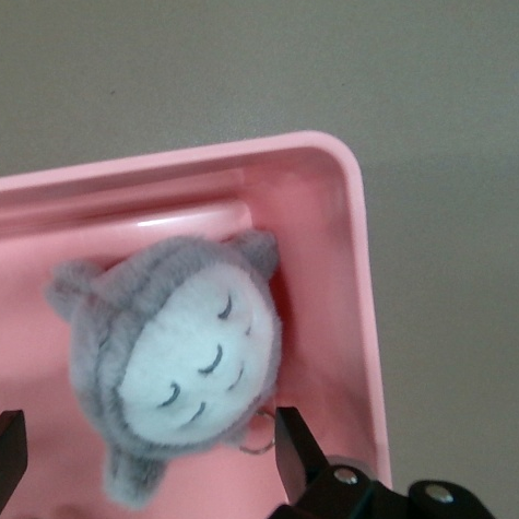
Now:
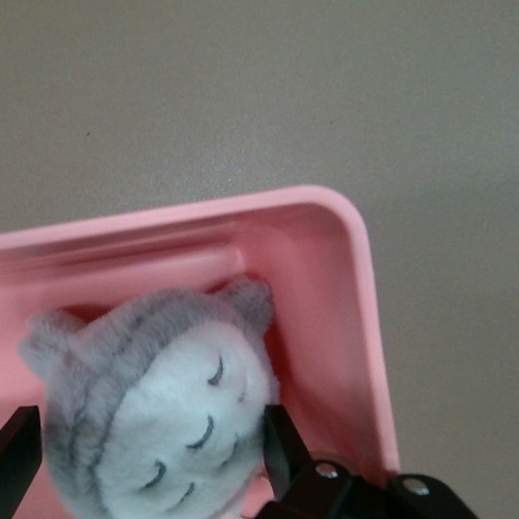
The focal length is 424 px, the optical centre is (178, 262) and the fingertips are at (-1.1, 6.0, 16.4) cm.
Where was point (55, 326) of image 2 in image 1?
[77, 272]
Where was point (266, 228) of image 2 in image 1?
[272, 179]
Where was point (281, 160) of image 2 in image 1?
[294, 120]
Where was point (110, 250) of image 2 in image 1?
[127, 203]
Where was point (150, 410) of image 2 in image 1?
[167, 339]
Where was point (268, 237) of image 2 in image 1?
[274, 189]
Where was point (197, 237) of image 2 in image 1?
[208, 192]
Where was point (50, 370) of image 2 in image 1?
[75, 309]
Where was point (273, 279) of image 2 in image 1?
[279, 229]
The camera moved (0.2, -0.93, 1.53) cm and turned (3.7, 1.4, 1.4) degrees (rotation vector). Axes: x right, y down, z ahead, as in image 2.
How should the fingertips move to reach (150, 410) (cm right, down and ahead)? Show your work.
In image 1: (167, 339)
Lens distortion: small
Corrected for the turn = (167, 339) rotated by (-3.7, -1.4, -1.4) degrees = (159, 368)
Shift in y = 368 - 410 = -42 px
Pixels from centre = 368 - 262 = 106 px
Depth = (focal length · move down - pixels from centre · move ahead) / shift = (424 · (-0.93) - 106 · 1.53) / (-42) = (-394.32 - 162.18) / (-42) = -556.5 / (-42) = 13.2 cm
Right of the camera = (x - centre x) · depth / focal length = (150 - 178) · 13.2 / 424 = -0.9 cm
Down from the camera = (y - centre y) · depth / focal length = (410 - 262) · 13.2 / 424 = 4.6 cm
Offset = (right, down, depth) - fingertips = (-0.9, 4.6, 13.2) - (-1.1, 6.0, 16.4) = (0.2, -1.4, -3.2) cm
Would the fingertips close on that exact spot? maybe
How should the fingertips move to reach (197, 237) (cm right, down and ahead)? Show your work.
In image 1: (208, 192)
Lens distortion: small
Corrected for the turn = (208, 192) rotated by (-3.7, -1.4, -1.4) degrees = (196, 219)
Shift in y = 219 - 237 = -18 px
Pixels from centre = 219 - 262 = -43 px
Depth = (focal length · move down - pixels from centre · move ahead) / shift = (424 · (-0.93) - (-43) · 1.53) / (-18) = (-394.32 - (-65.79)) / (-18) = -328.53 / (-18) = 18.3 cm
Right of the camera = (x - centre x) · depth / focal length = (197 - 178) · 18.3 / 424 = 0.8 cm
Down from the camera = (y - centre y) · depth / focal length = (237 - 262) · 18.3 / 424 = -1.1 cm
Offset = (right, down, depth) - fingertips = (0.8, -1.1, 18.3) - (-1.1, 6.0, 16.4) = (1.9, -7.1, 1.9) cm
Would the fingertips close on that exact spot? no
